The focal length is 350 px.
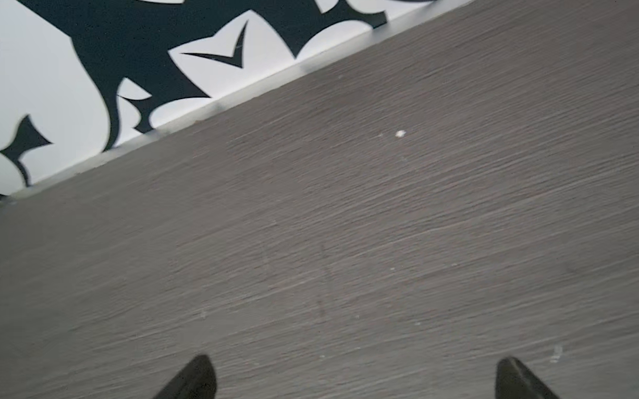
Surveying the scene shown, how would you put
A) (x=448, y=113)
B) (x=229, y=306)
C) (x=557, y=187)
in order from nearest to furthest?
(x=557, y=187) < (x=448, y=113) < (x=229, y=306)

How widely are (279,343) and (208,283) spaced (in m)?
0.100

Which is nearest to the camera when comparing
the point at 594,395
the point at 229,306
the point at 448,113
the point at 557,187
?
the point at 594,395

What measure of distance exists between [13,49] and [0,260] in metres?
0.296

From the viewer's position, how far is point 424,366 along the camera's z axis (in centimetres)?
28.3

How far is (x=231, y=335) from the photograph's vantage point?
0.359 m

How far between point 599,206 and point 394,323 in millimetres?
187

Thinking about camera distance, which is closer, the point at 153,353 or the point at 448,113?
the point at 448,113

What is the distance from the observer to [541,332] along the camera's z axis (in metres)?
0.254

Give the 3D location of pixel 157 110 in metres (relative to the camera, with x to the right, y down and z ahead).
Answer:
(-0.204, -0.108, 0.468)

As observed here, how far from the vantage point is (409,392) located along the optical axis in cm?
28.4

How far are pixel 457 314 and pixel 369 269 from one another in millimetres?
82

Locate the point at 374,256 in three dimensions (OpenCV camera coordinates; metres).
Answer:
(0.051, 0.048, 0.319)

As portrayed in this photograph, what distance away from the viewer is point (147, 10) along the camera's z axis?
13.35 inches

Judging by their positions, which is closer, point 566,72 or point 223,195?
point 566,72

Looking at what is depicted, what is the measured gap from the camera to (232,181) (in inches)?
15.82

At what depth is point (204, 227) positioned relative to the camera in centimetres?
40.3

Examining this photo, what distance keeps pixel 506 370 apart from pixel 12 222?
0.641m

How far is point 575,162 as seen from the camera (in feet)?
0.879

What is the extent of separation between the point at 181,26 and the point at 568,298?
1.365 ft

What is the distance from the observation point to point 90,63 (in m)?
0.386

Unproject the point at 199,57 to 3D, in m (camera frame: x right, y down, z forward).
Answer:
(-0.131, -0.150, 0.399)
